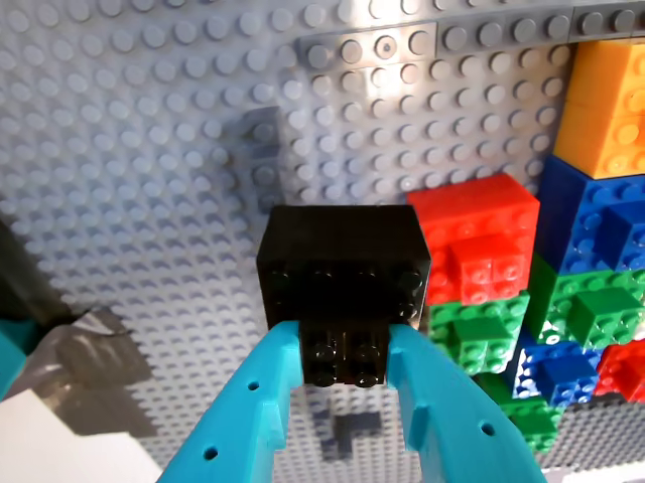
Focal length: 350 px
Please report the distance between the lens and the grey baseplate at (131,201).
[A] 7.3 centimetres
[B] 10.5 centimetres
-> B
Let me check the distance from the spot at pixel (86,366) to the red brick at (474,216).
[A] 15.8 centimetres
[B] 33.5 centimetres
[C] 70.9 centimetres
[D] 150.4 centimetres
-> A
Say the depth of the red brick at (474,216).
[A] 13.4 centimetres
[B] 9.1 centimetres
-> B
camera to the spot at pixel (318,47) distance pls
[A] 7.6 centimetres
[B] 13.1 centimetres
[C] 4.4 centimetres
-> A
